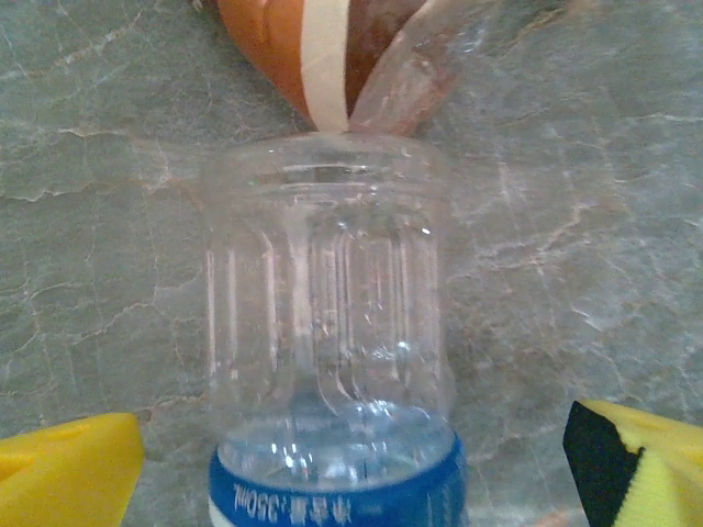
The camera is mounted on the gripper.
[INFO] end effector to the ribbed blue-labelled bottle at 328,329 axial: 5.1 cm
